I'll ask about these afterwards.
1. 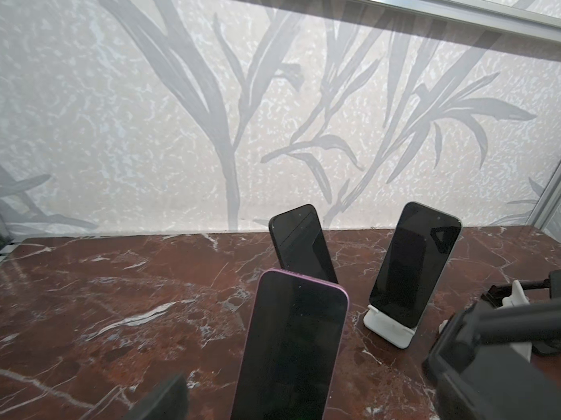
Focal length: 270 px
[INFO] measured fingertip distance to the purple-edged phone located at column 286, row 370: 118 millimeters
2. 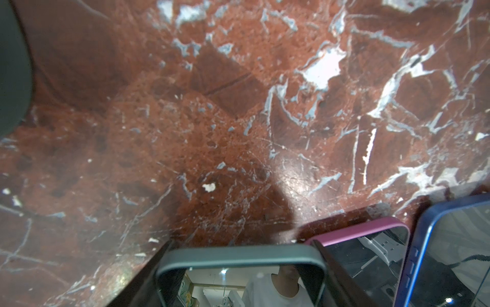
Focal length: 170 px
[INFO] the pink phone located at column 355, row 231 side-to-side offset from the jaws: right by 67 millimeters
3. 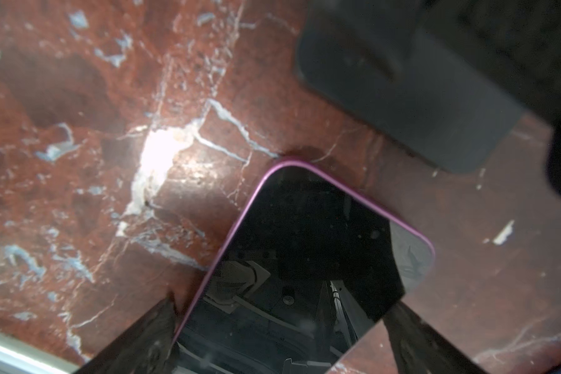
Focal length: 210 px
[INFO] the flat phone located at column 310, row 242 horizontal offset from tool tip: right by 11 millimeters
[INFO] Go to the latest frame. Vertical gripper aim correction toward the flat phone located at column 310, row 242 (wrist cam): up
